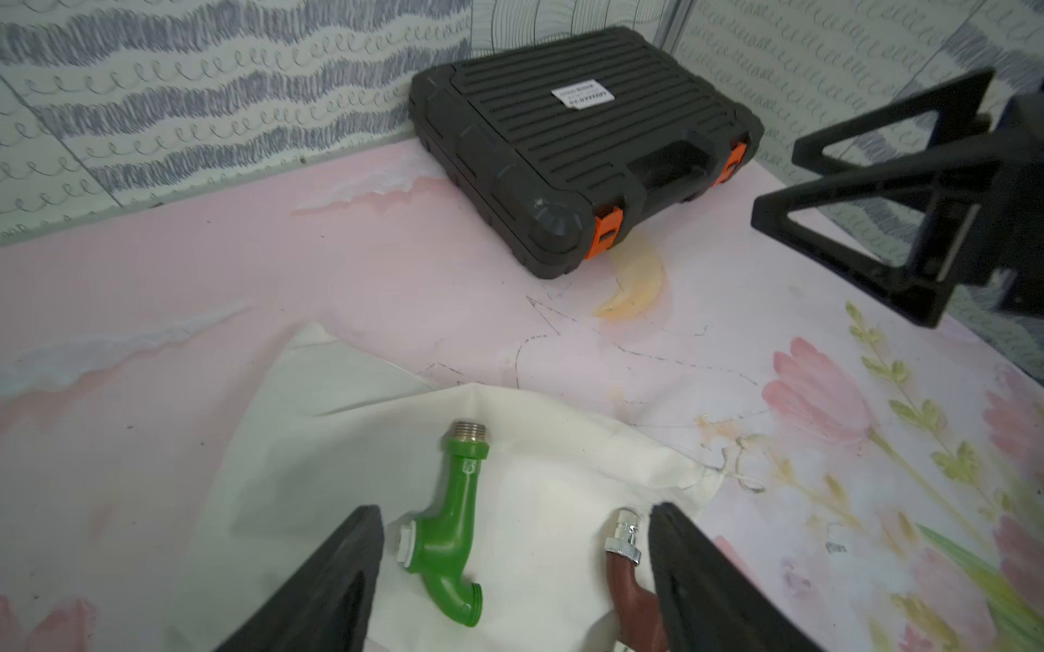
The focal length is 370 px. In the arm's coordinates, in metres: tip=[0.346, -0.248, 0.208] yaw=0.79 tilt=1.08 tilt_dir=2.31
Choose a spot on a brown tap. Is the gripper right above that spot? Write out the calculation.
Brown tap: at (636, 603)
Spot straight below the gripper: (487, 566)
Error right in the picture: about 0.095 m
Error up in the picture: about -0.020 m
Picture right, in the arm's axes = (cos(yaw), sin(yaw)) = (cos(0.79), sin(0.79)) = (0.704, 0.710)
Picture up, in the arm's axes = (-sin(yaw), cos(yaw)) = (-0.710, 0.704)
Move = error right * picture right + error up * picture up = 0.095 * (0.704, 0.710) + (-0.020) * (-0.710, 0.704) = (0.081, 0.053) m
Goal = tip + move = (0.346, -0.248) + (0.081, 0.053) = (0.427, -0.195) m
Length of the move = sqrt(0.081^2 + 0.053^2) = 0.097 m
Lined up (within 0.02 m)? 0.097 >= 0.02, so no
